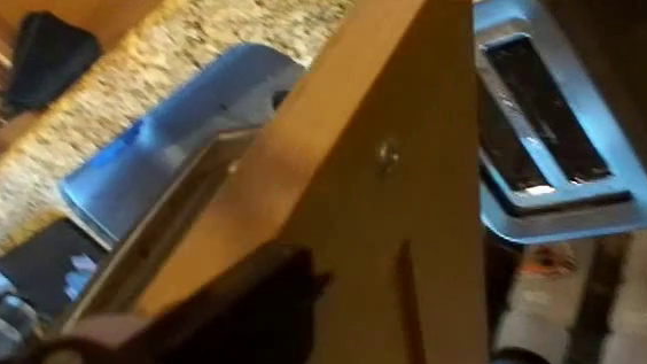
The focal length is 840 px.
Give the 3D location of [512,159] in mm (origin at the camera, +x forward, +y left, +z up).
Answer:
(711, -160, 20)

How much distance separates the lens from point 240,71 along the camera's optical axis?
3.598ft

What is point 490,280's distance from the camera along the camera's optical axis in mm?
1002

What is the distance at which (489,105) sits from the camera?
68.0cm

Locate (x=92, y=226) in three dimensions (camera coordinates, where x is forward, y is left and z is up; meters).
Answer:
(1.479, 0.404, -0.078)

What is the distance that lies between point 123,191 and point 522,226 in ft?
3.020

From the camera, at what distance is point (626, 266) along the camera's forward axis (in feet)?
3.141

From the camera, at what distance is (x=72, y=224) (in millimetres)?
1529

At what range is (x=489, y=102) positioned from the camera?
678 mm

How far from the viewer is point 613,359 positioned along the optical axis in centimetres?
87.1

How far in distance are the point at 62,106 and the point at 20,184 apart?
303 mm

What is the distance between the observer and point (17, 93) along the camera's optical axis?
5.629 feet

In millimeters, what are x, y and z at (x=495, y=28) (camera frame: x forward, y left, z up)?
(615, -126, 113)

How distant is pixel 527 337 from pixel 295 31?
43.0 cm

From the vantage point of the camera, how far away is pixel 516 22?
603 mm

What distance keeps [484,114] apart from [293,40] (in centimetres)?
35.2
